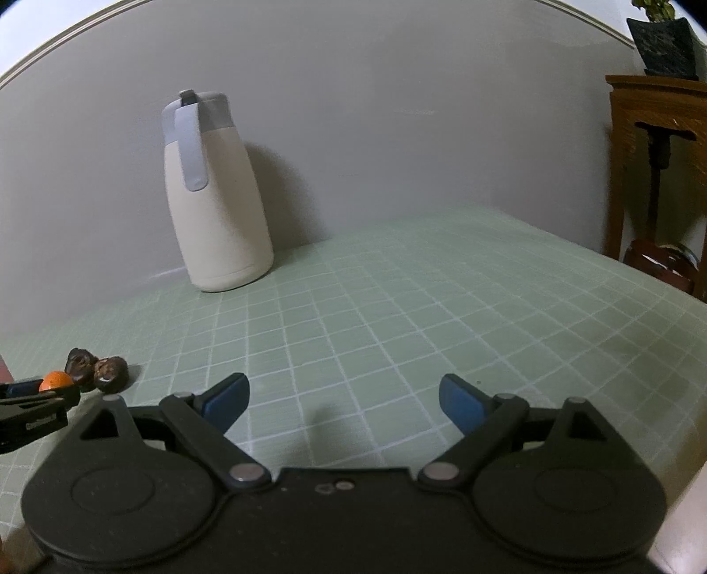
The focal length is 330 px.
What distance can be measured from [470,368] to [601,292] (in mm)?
187

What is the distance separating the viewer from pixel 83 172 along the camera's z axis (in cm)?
40.4

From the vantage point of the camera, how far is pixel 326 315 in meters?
0.322

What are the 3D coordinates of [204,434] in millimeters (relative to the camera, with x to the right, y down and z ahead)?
(-33, 32, 69)

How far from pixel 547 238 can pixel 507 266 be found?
13.4cm

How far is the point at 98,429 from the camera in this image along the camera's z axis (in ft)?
0.219

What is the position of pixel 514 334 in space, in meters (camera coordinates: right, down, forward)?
(0.136, 0.027, 0.238)

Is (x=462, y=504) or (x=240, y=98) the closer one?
(x=462, y=504)

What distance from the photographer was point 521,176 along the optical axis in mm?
583

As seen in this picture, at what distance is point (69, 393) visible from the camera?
0.648 feet

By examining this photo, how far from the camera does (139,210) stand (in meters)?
0.459

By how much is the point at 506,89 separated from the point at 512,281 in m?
0.468

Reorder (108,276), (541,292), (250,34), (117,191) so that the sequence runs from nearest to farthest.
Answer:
(541,292) < (250,34) < (117,191) < (108,276)

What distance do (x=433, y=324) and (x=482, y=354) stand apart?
2.32 inches

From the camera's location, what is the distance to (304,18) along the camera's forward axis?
391 mm

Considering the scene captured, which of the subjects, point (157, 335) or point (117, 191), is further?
point (117, 191)

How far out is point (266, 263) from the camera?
17.31 inches

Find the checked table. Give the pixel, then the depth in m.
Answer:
(398, 309), 0.309 m
